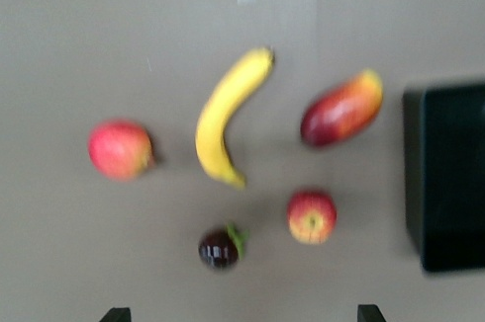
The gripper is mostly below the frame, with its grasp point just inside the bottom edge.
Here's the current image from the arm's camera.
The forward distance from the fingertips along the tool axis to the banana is 333mm.
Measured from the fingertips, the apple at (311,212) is 354mm away.
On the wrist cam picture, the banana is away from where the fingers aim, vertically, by 157mm up.
